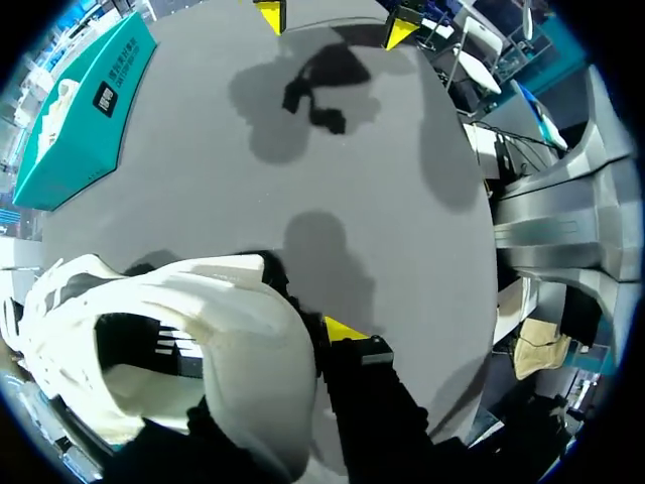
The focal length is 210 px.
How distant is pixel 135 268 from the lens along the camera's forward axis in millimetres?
212

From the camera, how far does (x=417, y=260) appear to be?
257mm

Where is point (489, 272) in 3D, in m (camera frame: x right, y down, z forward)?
(0.296, 0.053, 0.273)

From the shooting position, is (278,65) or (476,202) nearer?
(278,65)

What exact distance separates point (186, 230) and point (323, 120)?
0.734 feet

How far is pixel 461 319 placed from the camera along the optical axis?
0.262 meters

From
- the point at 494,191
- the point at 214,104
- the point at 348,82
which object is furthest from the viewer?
the point at 494,191

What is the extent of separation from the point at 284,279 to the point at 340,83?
294 millimetres

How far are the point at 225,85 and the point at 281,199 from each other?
0.214 metres

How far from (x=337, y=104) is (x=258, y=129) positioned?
0.380 feet

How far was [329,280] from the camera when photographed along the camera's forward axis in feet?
0.797

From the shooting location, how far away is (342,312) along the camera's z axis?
24.3 centimetres

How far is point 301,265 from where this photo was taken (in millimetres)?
240

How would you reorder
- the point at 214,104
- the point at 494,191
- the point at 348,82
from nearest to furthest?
the point at 214,104 → the point at 348,82 → the point at 494,191

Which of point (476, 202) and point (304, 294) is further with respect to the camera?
point (476, 202)

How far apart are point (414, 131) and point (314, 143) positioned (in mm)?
158

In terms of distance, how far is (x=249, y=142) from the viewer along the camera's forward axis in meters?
0.240

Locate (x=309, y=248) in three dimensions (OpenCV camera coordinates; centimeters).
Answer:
(-0.7, 0.8, 24.2)

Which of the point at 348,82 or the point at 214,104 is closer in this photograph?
the point at 214,104

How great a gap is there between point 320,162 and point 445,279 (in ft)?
0.770

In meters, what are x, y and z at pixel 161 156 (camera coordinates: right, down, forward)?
(-0.216, -0.119, 0.224)

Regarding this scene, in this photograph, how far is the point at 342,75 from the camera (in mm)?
260

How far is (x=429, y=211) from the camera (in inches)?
10.34
